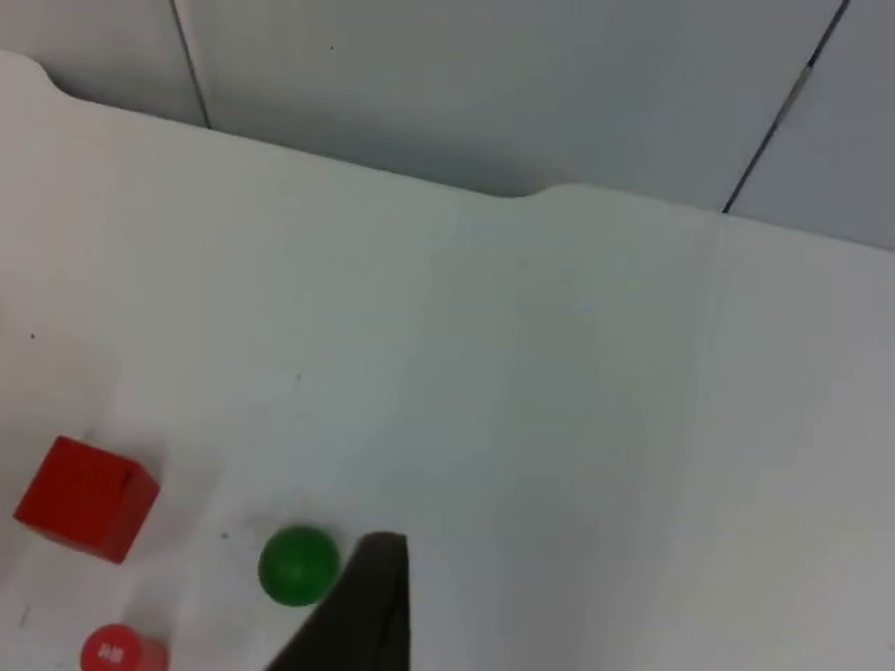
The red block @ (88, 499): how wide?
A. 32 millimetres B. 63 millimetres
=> B
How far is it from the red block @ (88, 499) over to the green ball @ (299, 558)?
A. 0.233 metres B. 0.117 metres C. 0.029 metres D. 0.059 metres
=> B
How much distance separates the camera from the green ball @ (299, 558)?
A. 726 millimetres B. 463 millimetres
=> B
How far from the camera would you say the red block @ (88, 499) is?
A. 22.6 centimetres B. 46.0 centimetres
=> B
